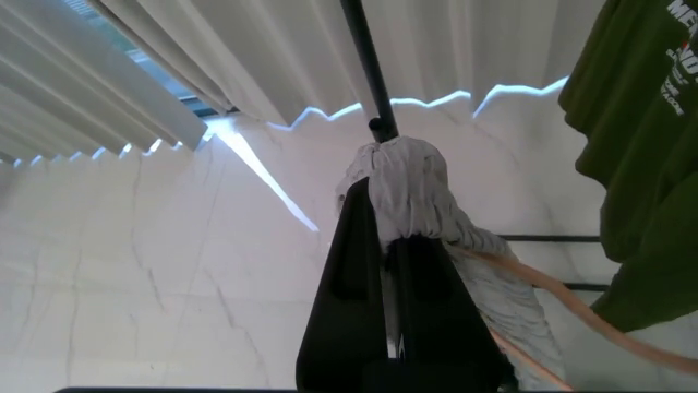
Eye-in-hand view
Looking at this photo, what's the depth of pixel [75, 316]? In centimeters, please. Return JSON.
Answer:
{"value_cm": 152.0}
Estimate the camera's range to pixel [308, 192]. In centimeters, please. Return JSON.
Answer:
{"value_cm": 145.3}
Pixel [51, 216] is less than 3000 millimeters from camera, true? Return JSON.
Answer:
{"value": true}
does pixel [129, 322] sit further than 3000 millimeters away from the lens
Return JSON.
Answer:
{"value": false}
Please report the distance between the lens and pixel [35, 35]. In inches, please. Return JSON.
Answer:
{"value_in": 47.7}
